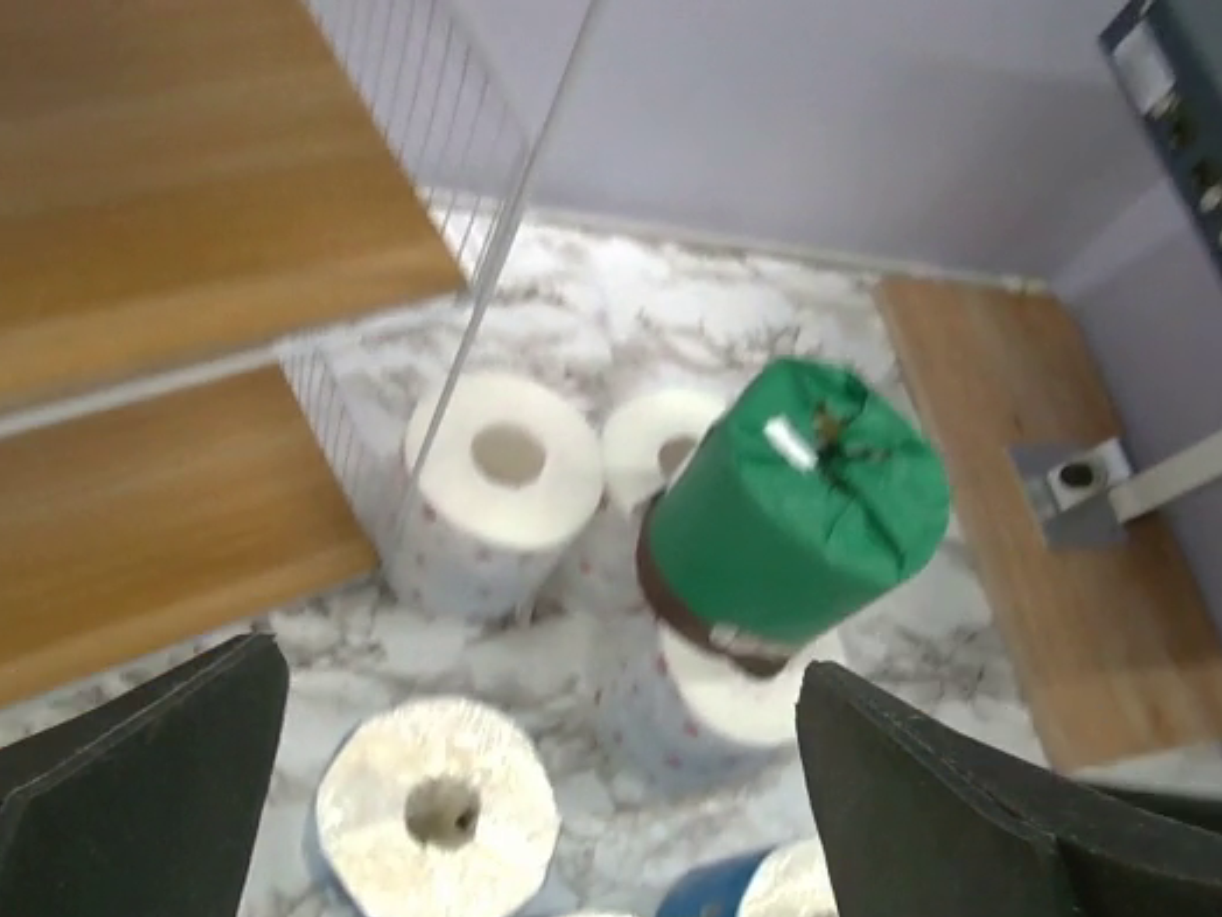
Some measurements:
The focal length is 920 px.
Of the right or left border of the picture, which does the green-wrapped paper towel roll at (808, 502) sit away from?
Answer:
left
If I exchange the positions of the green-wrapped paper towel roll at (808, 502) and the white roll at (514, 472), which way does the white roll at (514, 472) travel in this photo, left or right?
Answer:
right
